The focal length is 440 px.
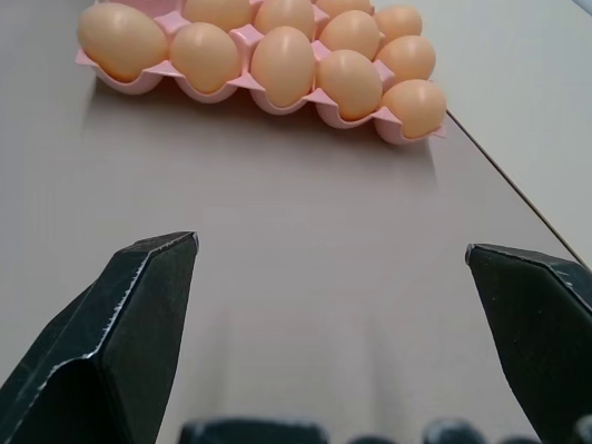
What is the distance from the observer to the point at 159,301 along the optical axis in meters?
0.077

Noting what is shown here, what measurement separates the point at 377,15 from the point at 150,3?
0.168 metres

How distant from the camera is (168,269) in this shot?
8.3cm

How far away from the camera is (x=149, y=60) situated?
0.786 feet

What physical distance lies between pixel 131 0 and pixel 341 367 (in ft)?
0.885

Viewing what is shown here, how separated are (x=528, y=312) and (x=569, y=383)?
1.4cm

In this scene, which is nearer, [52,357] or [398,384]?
[52,357]

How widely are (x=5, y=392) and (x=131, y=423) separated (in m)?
0.018

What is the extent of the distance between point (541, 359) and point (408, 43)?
280mm

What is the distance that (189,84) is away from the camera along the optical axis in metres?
0.251

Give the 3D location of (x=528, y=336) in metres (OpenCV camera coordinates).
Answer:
(0.042, 0.021, 0.078)

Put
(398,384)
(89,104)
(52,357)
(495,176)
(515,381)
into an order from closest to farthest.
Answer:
(52,357) < (515,381) < (398,384) < (89,104) < (495,176)

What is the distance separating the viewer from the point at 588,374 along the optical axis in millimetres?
63

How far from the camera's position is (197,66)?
0.796 feet

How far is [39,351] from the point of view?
58mm

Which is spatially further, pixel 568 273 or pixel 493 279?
pixel 493 279

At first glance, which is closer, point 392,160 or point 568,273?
point 568,273

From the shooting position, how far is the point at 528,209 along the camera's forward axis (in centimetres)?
30.8

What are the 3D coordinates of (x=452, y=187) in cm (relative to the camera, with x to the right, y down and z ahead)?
(10.7, -2.4, 29.8)

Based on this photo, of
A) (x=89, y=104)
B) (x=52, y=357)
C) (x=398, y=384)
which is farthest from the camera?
(x=89, y=104)

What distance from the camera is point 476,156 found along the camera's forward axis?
0.328 meters

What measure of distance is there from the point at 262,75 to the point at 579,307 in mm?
228

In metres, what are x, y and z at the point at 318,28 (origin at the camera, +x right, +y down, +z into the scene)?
(0.016, -0.138, 0.312)
